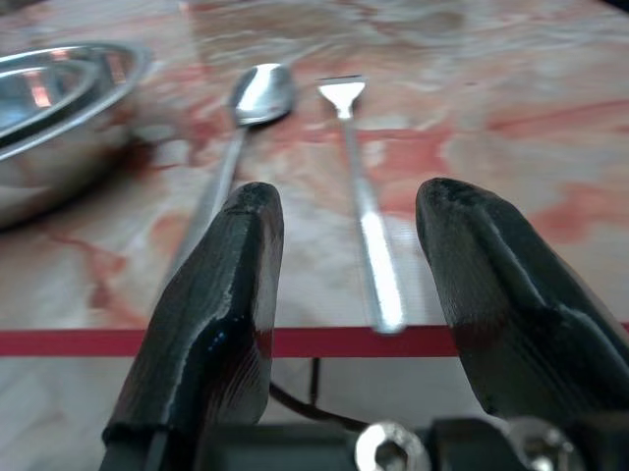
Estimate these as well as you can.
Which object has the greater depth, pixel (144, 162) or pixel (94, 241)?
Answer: pixel (144, 162)
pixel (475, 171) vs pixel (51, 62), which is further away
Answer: pixel (51, 62)
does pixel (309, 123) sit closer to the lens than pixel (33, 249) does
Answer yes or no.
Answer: no
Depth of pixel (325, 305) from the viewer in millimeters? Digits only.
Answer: 130
